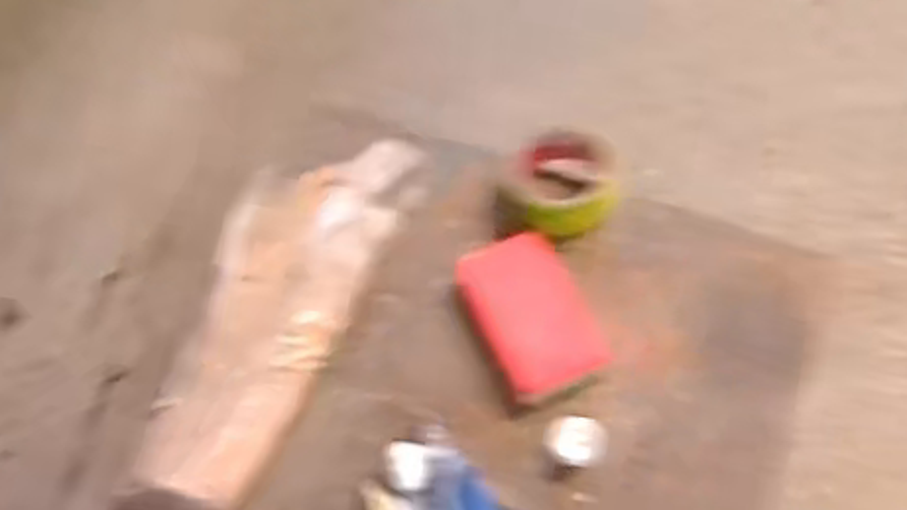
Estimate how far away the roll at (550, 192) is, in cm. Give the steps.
Edges: (497, 189), (617, 188)
Physical size ≈ 10.3 cm
Apparent size = √((617 - 497)² + (189 - 188)²) = 120 px
Focal length ≈ 1230 px
Distance = focal length × physical size / apparent size = 1230 × 10.3 / 120 = 105.6 cm
